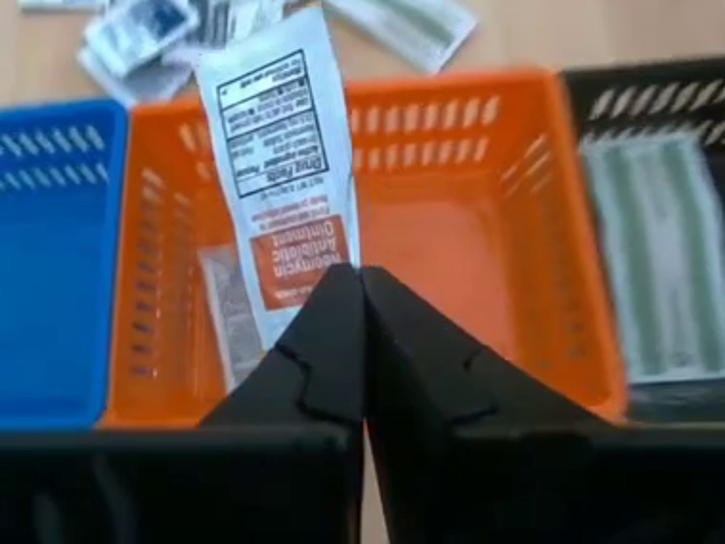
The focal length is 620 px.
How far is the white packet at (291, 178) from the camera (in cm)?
12.1
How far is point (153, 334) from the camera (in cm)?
21.6
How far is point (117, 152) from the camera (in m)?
0.215
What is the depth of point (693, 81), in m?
0.209
